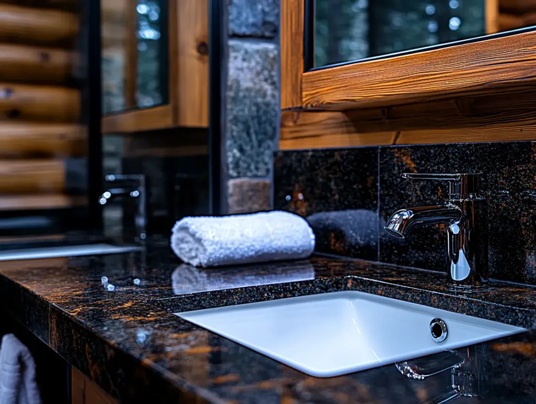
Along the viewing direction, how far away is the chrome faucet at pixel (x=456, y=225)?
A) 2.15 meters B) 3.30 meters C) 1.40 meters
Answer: C
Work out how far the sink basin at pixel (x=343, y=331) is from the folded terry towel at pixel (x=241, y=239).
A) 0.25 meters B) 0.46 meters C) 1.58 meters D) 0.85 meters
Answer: A
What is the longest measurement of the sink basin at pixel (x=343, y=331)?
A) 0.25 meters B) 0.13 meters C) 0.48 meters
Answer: C
